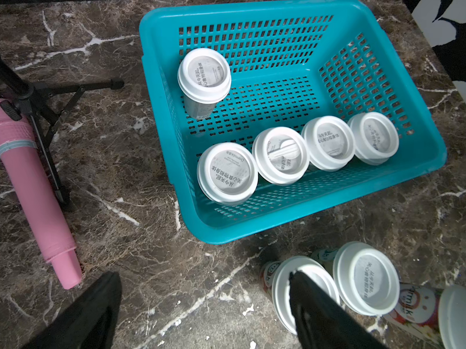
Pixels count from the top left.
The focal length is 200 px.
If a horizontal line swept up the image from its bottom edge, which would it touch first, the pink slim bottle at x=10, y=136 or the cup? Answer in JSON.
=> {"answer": "the pink slim bottle"}
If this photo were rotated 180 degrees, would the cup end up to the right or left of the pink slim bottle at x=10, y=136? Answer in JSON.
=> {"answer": "left"}
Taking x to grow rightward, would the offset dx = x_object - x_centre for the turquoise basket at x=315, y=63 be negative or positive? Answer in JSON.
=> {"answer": "positive"}
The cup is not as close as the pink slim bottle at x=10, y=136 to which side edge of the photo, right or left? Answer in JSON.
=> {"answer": "left"}
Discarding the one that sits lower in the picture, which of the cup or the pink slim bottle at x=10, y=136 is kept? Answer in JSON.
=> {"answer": "the cup"}
